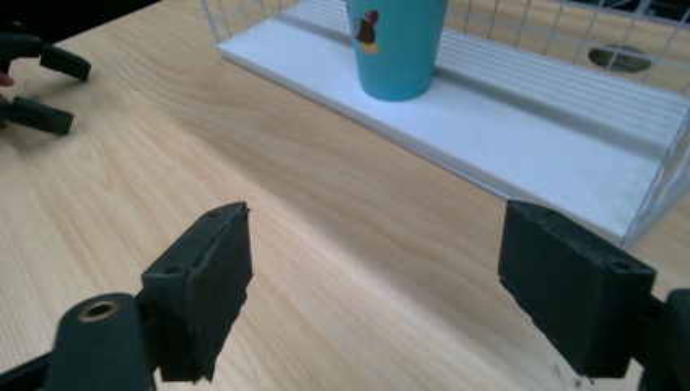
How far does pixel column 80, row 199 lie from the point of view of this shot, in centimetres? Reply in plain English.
Pixel column 80, row 199 has a depth from the camera of 26.6 cm.
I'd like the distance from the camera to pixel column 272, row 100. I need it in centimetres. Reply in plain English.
The camera is separated from pixel column 272, row 100 by 32.7 cm.
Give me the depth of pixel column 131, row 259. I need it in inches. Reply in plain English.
From the lens, pixel column 131, row 259 is about 9.0 in away.
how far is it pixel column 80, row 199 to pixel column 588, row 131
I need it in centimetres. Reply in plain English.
The actual distance between pixel column 80, row 199 and pixel column 588, row 131 is close to 37.7 cm.
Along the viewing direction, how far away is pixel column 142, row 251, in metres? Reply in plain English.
Pixel column 142, row 251 is at a depth of 0.231 m.
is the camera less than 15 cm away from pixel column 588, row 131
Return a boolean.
false
